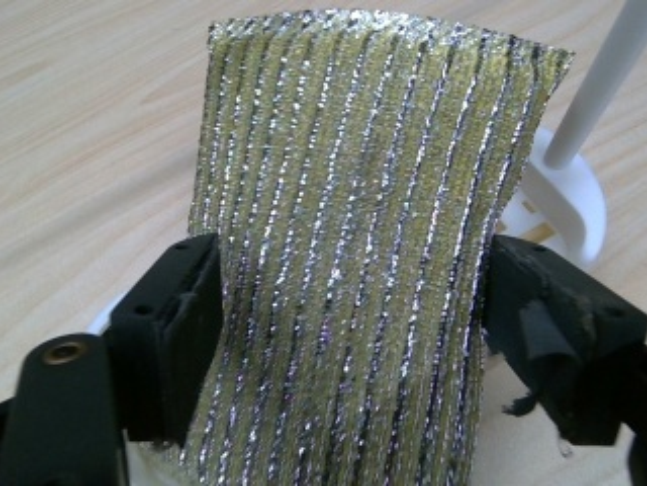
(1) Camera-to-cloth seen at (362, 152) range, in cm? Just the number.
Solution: 8.8
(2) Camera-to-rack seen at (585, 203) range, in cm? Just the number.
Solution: 12.2
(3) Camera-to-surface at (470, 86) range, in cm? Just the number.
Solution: 8.4
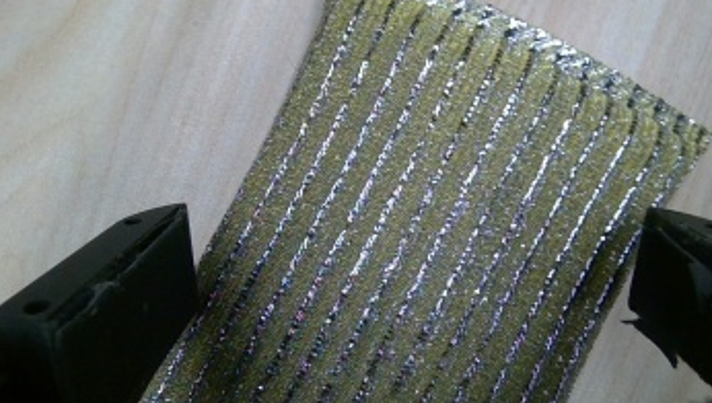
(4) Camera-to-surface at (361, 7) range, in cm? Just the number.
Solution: 11.1
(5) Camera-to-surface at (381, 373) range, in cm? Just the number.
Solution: 10.5
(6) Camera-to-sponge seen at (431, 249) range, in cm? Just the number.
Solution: 10.6
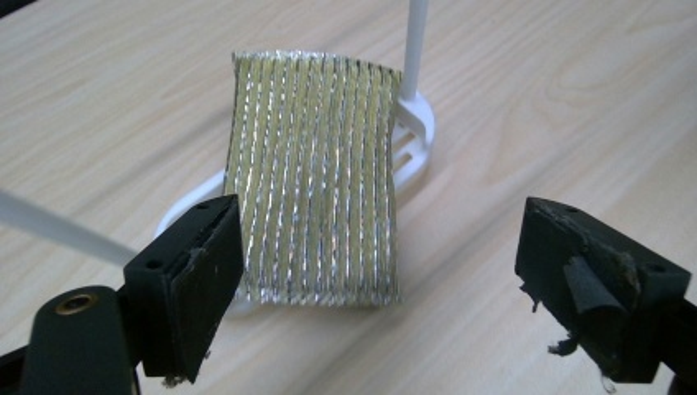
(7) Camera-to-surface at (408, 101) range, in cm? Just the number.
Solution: 19.6
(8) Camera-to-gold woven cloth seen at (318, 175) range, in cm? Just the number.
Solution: 17.1
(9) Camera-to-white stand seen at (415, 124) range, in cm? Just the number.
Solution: 19.7
